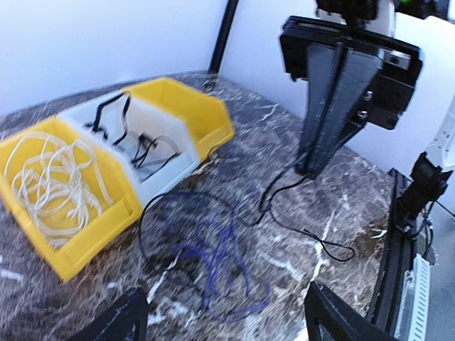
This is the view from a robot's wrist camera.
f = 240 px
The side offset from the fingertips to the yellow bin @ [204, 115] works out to 3.7 cm left.
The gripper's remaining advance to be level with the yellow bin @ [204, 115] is 38.4 cm.
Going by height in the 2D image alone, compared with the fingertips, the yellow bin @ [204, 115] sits higher.
